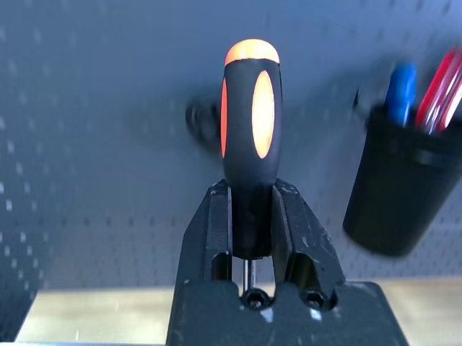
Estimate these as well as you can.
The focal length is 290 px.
* **width across the slim black-and-orange-handled screwdriver:** 24 mm
* **approx. length of the slim black-and-orange-handled screwdriver:** 90 mm
* **measured depth of the slim black-and-orange-handled screwdriver:** 112 mm
